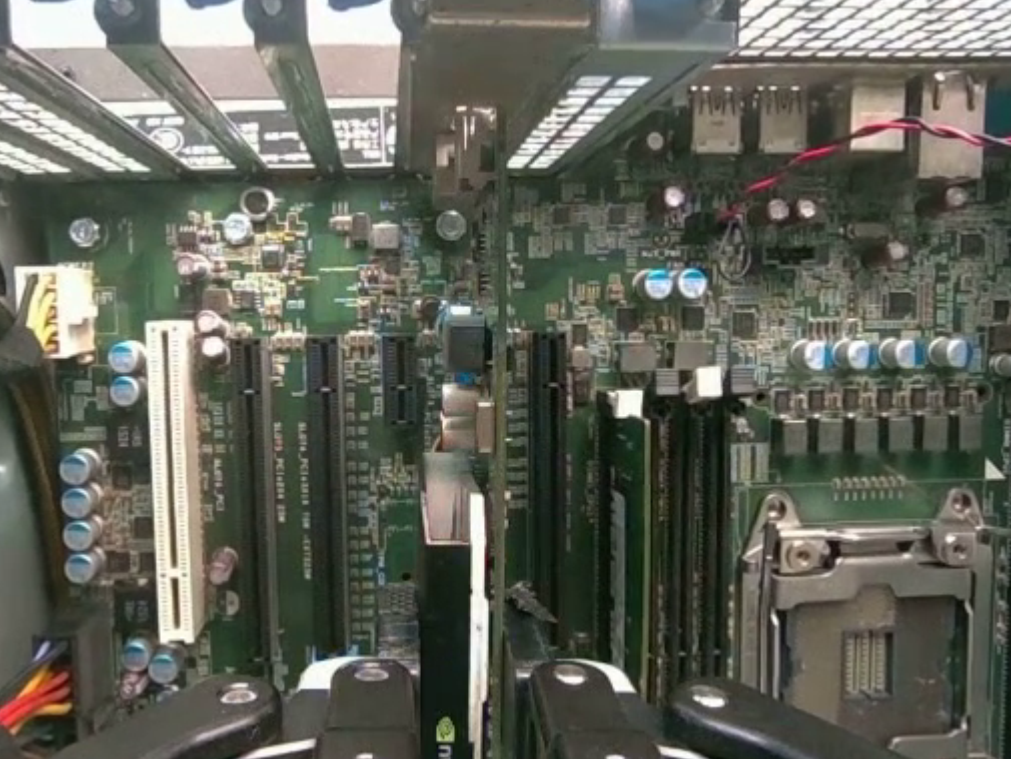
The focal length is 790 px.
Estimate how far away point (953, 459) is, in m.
0.229
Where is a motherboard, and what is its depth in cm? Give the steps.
Position in the image: (751, 447)
Endpoints: (63, 442), (1009, 472)
Apparent size = √((1009 − 63)² + (472 − 442)²) = 946 px
Physical size ≈ 27.3 cm
Distance = focal length × physical size ÷ apparent size = 790 × 27.3 ÷ 946 = 22.8 cm
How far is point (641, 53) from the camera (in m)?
0.112
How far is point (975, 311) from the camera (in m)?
0.226
